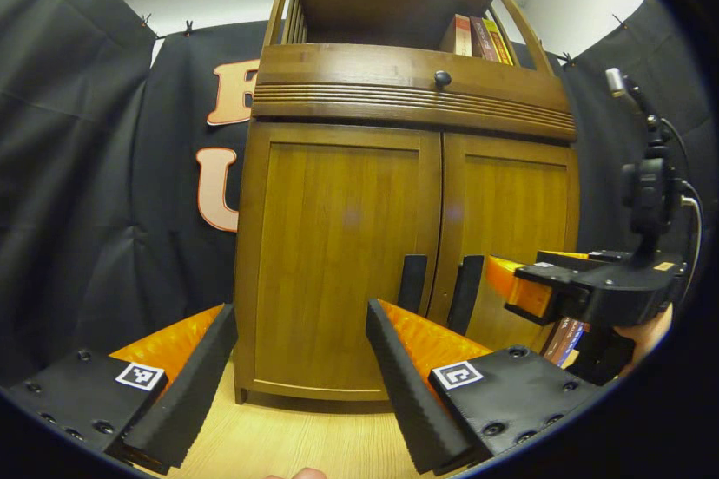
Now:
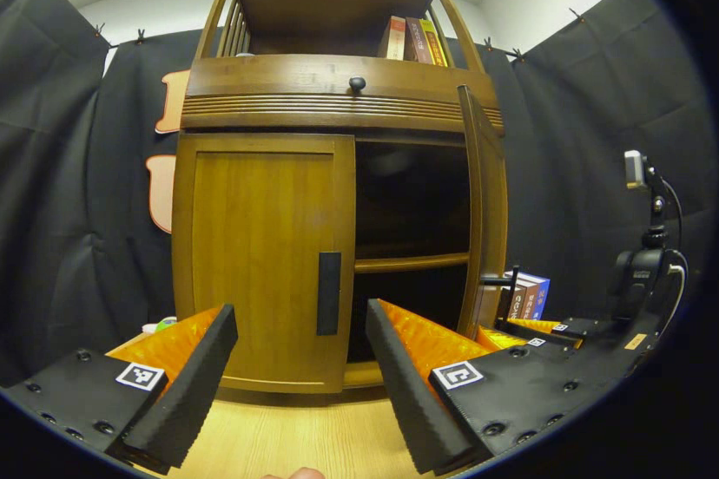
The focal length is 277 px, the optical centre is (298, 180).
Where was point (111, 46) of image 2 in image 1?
[158, 37]
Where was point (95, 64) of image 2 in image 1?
[142, 54]
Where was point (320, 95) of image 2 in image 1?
[402, 89]
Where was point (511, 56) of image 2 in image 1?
[561, 60]
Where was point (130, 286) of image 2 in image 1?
[171, 282]
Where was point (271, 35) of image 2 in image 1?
[328, 29]
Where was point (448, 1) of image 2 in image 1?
[509, 1]
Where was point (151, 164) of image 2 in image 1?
[202, 156]
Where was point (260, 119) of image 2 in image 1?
[343, 110]
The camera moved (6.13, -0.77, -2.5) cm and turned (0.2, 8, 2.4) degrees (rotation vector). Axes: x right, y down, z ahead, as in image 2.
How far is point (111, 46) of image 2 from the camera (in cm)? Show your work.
Match in image 1: (158, 37)
Lens distortion: too large to triangulate
Depth: about 100.6 cm
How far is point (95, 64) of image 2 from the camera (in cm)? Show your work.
Match in image 1: (142, 54)
Lens distortion: too large to triangulate
Depth: about 88.0 cm
